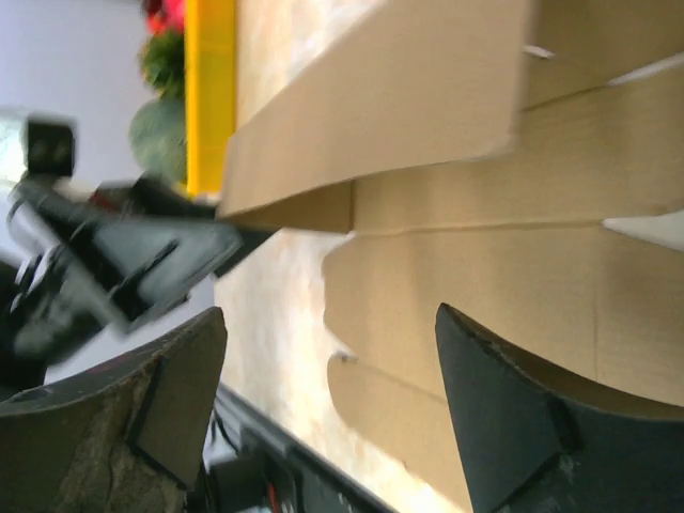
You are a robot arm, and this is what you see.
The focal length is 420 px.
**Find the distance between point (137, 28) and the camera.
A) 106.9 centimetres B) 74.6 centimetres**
B

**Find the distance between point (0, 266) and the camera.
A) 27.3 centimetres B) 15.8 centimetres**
A

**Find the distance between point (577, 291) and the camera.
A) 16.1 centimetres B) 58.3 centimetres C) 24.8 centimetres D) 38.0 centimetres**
A

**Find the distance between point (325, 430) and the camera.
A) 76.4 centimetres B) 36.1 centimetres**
B

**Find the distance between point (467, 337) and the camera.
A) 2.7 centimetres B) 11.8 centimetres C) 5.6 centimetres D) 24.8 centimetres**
B

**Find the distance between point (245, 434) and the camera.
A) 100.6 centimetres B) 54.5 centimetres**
B

